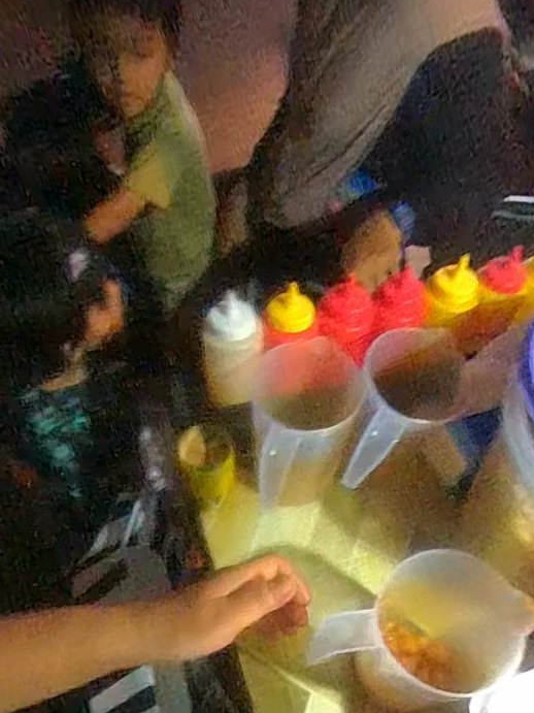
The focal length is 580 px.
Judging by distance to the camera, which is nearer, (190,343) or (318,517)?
(318,517)

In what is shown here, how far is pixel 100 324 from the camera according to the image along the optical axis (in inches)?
29.49

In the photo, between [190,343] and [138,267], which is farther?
[138,267]

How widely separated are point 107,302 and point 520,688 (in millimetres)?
600

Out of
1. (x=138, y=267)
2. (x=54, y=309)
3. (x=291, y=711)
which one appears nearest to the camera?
(x=291, y=711)

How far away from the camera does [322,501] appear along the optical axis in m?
0.633

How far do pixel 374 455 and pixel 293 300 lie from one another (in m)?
0.170

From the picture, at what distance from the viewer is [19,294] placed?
2.297 ft

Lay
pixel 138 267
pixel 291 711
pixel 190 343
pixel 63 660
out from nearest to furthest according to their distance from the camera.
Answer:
pixel 63 660
pixel 291 711
pixel 190 343
pixel 138 267

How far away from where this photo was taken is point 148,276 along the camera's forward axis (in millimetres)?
1100

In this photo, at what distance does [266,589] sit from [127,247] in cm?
73.8

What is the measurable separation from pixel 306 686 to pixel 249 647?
2.57 inches

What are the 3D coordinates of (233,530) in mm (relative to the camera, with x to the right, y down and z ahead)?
(-38, 197, 617)

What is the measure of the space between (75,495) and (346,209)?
594mm

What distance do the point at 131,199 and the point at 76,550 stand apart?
535mm

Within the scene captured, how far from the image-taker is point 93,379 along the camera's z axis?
0.789 meters

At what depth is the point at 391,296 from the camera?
604 millimetres

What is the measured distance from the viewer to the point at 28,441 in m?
0.797

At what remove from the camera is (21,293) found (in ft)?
2.299

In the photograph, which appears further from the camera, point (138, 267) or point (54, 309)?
point (138, 267)

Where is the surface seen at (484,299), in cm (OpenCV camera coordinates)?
(22.7, -5.3, 61.9)

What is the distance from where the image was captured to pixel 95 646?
0.386 m

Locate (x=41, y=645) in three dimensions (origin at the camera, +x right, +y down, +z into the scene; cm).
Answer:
(-16.2, 20.8, 38.4)
